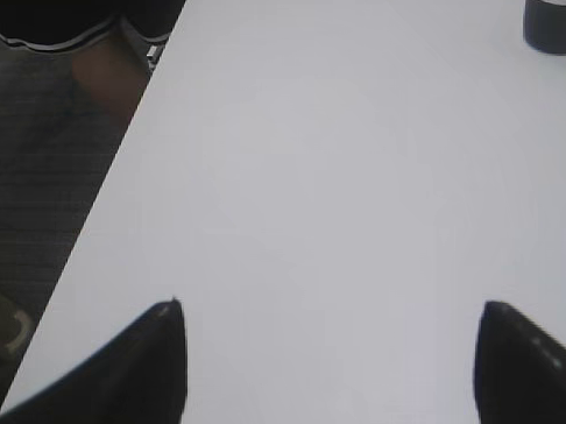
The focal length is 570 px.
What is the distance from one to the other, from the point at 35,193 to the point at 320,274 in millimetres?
1185

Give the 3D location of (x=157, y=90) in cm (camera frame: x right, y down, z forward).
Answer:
(-9.8, -9.6, 45.5)

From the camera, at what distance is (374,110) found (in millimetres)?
398

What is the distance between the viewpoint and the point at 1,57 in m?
1.708

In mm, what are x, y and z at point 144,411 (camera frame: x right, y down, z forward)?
(-23, 33, 97)

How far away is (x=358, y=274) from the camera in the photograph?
1.066 ft

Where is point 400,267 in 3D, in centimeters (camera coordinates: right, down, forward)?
(6.7, 3.2, 32.3)

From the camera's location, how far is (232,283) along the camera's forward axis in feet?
1.108

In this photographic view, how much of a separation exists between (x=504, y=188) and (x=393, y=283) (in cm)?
9.3

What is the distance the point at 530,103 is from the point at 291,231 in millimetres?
183

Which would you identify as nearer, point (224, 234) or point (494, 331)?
point (494, 331)

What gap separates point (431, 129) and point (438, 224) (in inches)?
3.00

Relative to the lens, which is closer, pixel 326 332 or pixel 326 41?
pixel 326 332

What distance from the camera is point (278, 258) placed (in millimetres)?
342

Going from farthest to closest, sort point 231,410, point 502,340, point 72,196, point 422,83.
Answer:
1. point 72,196
2. point 422,83
3. point 231,410
4. point 502,340

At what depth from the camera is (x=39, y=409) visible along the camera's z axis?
79 mm

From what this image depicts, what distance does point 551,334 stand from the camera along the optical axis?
0.932 feet

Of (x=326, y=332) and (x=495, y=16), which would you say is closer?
(x=326, y=332)

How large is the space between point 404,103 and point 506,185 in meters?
0.096

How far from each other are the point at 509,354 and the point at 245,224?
270 millimetres

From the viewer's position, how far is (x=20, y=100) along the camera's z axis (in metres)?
1.574

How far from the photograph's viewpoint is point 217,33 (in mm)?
484

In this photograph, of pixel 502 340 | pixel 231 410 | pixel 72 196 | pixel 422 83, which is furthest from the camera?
pixel 72 196
